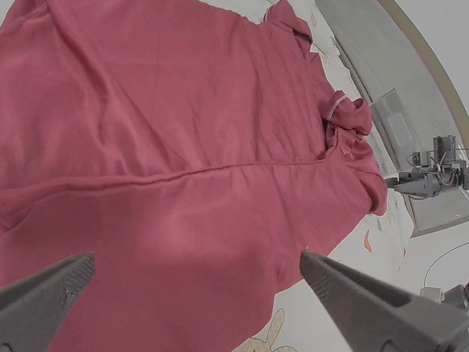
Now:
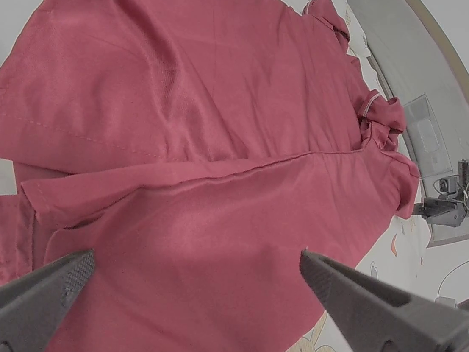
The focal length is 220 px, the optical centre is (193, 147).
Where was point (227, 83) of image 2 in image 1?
[167, 102]
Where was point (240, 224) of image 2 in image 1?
[171, 235]
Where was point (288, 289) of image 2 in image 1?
[226, 295]
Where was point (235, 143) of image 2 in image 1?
[171, 159]
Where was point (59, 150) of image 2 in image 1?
[5, 178]
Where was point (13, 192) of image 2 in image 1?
out of view
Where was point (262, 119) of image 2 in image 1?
[203, 133]
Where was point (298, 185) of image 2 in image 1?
[238, 195]
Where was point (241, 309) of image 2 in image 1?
[174, 314]
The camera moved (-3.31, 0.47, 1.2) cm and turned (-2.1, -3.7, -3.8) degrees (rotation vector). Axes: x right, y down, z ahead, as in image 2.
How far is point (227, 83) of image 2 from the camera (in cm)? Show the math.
Same point in image 1: (167, 102)
Lens distortion: small
Without the rotation = (167, 102) rotated by (2.1, 3.7, 3.8) degrees = (184, 93)
Disparity in x = 184 − 227 = -43 px
Pixels from centre = 184 − 193 = -9 px
Depth = (focal length × move right − pixels from centre × move ahead) ÷ disparity = (220 × (-3.31) − (-9) × 1.2) ÷ (-43) = (-728.2 − (-10.8)) ÷ (-43) = -717.4 ÷ (-43) = 16.7 cm
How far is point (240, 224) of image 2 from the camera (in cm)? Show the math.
Same point in image 1: (171, 235)
Lens distortion: small
Without the rotation = (171, 235) rotated by (2.1, 3.7, 3.8) degrees = (180, 224)
Disparity in x = 180 − 240 = -60 px
Pixels from centre = 180 − 193 = -13 px
Depth = (focal length × move right − pixels from centre × move ahead) ÷ disparity = (220 × (-3.31) − (-13) × 1.2) ÷ (-60) = (-728.2 − (-15.6)) ÷ (-60) = -712.6 ÷ (-60) = 11.9 cm
